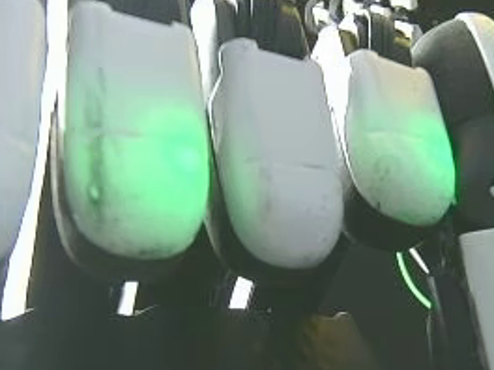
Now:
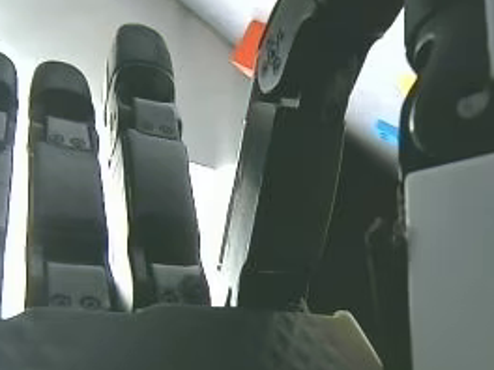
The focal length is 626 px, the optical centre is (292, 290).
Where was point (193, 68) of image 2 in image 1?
out of view
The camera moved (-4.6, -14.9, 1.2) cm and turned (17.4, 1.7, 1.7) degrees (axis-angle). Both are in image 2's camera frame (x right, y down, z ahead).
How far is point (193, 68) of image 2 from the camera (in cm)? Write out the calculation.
Same point in image 1: out of view, so can't triangulate
Estimated depth ~ 55.6 cm
